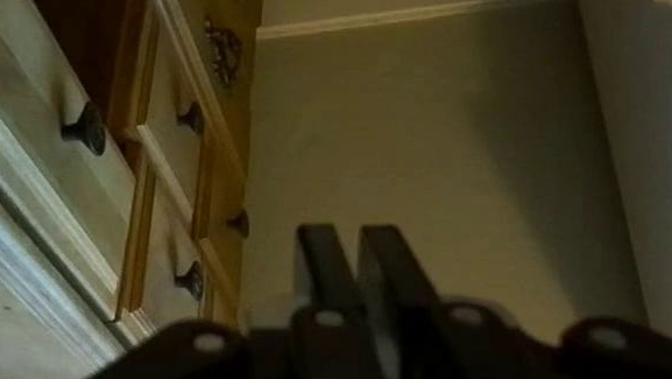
* **farther from viewpoint the drawer near 27,132 vs the spot at 657,110:** spot at 657,110
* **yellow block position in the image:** No yellow block visible.
* **the spot at 178,257 z distance from camera (mm):** 666
